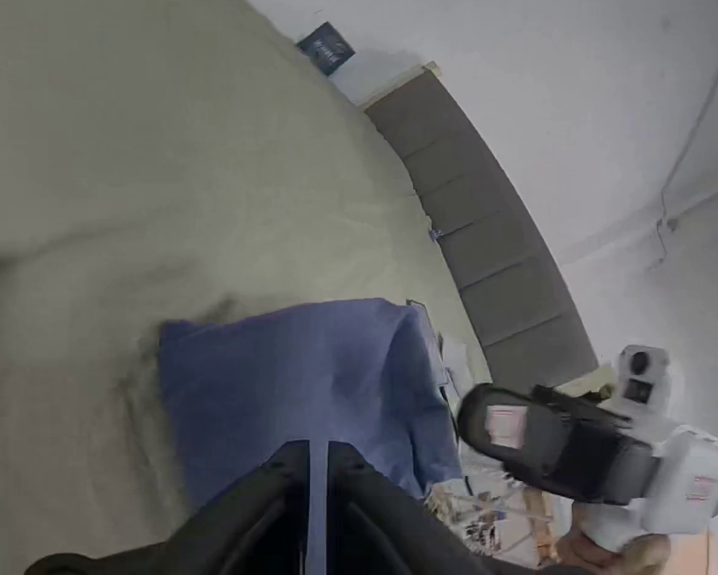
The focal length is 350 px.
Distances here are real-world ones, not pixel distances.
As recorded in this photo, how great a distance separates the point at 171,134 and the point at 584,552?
453 millimetres

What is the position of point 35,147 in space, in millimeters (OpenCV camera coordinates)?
(-193, -89, 140)

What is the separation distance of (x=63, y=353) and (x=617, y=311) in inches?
218.15

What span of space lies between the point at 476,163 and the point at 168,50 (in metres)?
0.88

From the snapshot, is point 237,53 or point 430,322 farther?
point 430,322

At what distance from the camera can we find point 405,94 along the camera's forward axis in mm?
1147

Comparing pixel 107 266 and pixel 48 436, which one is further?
pixel 107 266

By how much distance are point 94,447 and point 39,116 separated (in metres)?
0.21

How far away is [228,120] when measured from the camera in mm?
355

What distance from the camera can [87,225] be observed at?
0.16m

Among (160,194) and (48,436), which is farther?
(160,194)

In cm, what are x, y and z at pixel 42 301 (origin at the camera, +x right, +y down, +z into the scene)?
(-15.5, 0.5, 12.6)

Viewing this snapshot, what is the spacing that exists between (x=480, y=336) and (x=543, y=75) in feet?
4.54

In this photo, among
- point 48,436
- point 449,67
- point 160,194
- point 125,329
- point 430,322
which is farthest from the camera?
point 449,67

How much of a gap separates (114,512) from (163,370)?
0.276 ft

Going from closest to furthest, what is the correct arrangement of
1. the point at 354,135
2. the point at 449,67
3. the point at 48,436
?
the point at 48,436
the point at 354,135
the point at 449,67

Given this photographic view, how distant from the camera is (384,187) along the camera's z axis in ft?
2.64

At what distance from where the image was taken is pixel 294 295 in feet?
1.09

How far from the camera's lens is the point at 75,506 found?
0.10 metres

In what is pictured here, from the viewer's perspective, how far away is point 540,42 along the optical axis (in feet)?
3.84

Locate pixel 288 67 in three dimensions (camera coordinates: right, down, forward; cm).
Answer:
(-14.6, -49.2, 67.1)

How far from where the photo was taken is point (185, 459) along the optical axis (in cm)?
16.0

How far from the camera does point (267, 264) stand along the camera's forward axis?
314 millimetres
